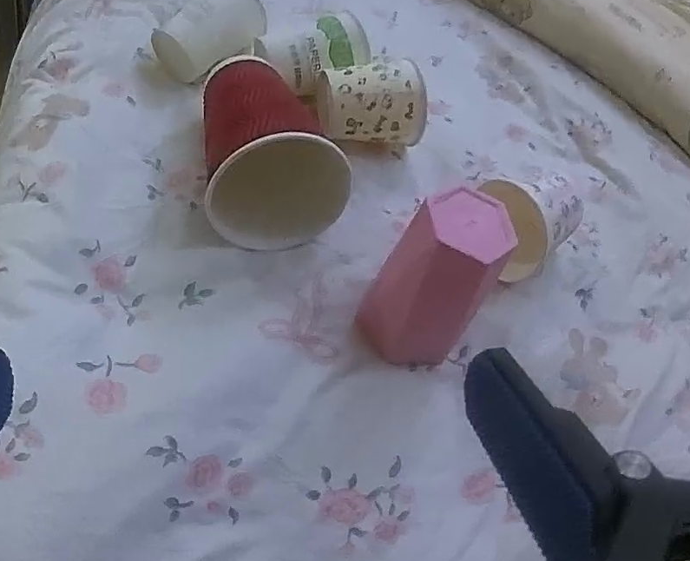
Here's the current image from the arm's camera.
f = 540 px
What's the depth to the pink faceted cup at (430, 279) in m? Answer in a sentence.
The camera is 0.268 m from the pink faceted cup at (430, 279).

What's the distance from my viewpoint to the plain white cup at (208, 27) in m? Answer in a sentence.
I'd estimate 0.378 m.

Estimate the camera's range to the floral sheet at (252, 474). Measure in m. Answer in a sentence.
It's about 0.252 m away.

At what distance from the camera does the surface at (100, 181) appear in m? Answer in a sentence.
The camera is 0.316 m from the surface at (100, 181).

Tell me the distance between the camera and the red ribbed cup at (265, 161). Measure in m. Tell me briefly.
Approximately 0.288 m.

Estimate the distance between the camera and the surface at (341, 19). Measure in m. Tell me briefly.
0.401 m from the camera.

Find the distance between the surface at (635, 313) and the camera. Measure in m. Tell me briefly.
0.386 m from the camera.

